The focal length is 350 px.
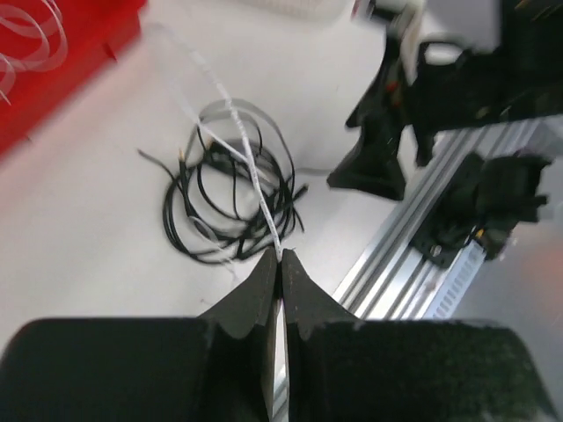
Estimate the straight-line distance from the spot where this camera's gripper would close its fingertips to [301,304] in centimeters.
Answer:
6.5

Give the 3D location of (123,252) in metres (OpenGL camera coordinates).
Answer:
(-0.185, -0.039, -0.431)

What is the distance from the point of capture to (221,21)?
49.0cm

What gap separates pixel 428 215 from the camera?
1.685 feet

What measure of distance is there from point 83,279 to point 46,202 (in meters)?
0.104

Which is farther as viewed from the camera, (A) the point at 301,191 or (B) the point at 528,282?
(B) the point at 528,282

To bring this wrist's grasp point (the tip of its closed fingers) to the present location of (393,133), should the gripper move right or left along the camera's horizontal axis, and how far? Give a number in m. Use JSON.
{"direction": "right", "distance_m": 0.093}

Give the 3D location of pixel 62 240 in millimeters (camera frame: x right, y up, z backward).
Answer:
(-254, -22, -420)

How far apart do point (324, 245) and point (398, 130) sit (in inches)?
9.70

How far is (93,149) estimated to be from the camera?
17.26 inches

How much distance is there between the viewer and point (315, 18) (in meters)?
0.519

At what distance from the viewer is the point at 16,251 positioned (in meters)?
0.410

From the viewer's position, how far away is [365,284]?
0.490m

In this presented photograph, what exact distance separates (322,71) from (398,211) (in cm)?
23.8

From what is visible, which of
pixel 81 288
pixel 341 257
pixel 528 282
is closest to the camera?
pixel 81 288

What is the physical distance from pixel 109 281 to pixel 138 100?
0.238 meters

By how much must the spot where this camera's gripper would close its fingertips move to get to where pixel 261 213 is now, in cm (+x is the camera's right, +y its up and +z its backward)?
(-1.3, 2.8, -30.8)

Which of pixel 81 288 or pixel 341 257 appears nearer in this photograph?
pixel 81 288

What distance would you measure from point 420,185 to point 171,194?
1.203ft

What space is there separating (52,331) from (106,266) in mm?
435

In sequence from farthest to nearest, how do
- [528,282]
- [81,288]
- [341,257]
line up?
1. [528,282]
2. [341,257]
3. [81,288]

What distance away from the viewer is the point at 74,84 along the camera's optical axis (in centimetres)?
42.0

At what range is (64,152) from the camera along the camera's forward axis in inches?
17.00

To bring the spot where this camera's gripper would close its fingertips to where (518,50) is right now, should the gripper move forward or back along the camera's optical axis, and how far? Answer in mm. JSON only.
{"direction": "forward", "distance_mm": 50}

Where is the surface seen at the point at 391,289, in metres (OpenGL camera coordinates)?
(0.172, -0.099, -0.494)

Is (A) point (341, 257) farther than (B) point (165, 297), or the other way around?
(A) point (341, 257)

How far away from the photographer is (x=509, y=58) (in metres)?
0.210
